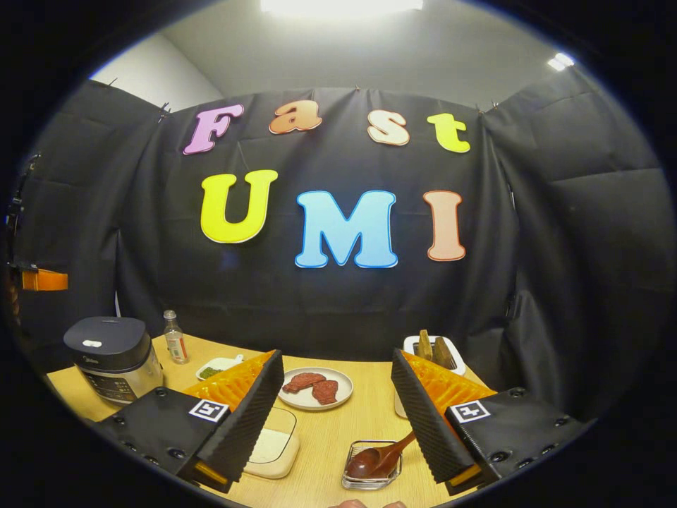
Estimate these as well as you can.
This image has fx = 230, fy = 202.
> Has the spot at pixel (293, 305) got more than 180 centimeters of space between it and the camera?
no
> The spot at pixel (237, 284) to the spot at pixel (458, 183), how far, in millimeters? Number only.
998
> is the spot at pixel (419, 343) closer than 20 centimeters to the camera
no
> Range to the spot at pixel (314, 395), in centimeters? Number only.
45.1
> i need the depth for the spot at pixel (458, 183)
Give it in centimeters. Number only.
82.3
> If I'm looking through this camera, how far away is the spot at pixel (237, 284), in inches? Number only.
30.0
